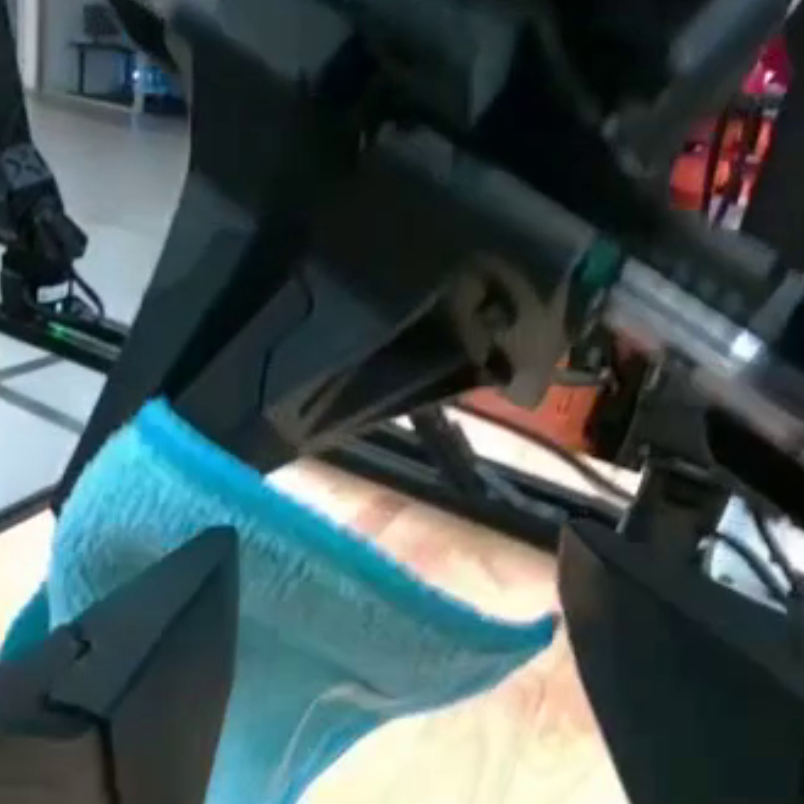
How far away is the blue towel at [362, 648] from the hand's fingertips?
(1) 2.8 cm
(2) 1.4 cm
2
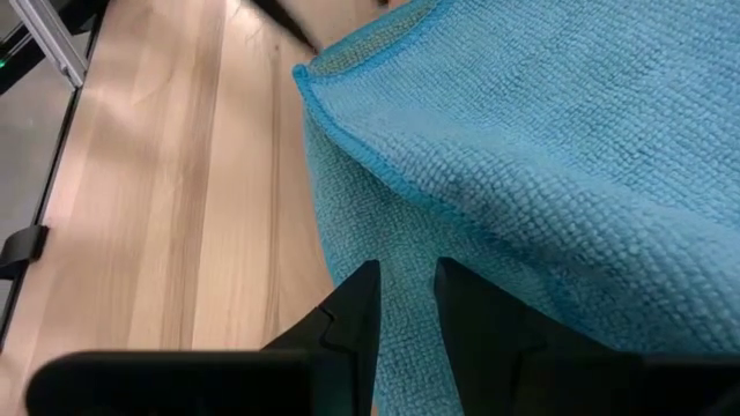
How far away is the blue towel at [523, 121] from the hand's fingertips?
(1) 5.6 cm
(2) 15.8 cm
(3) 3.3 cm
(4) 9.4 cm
1
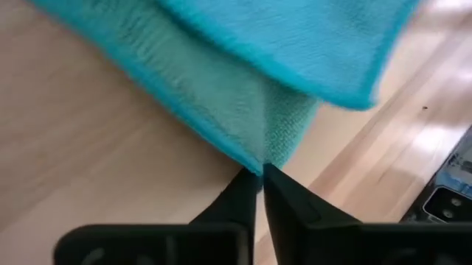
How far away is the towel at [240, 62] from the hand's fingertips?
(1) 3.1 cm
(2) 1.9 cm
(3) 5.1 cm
3
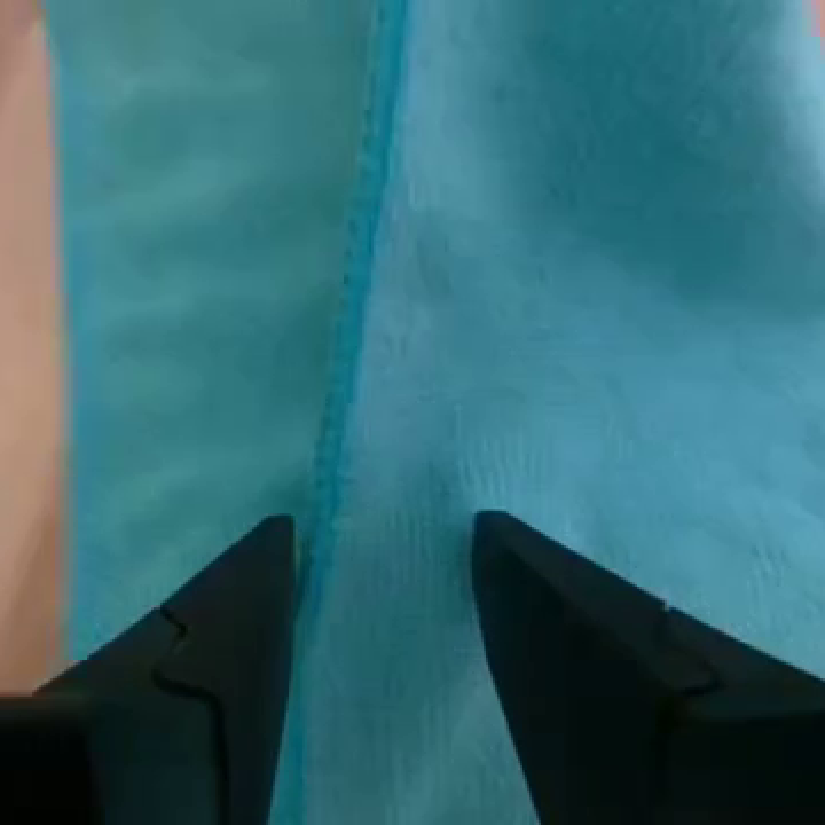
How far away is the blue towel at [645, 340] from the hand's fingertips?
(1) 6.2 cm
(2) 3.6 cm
1
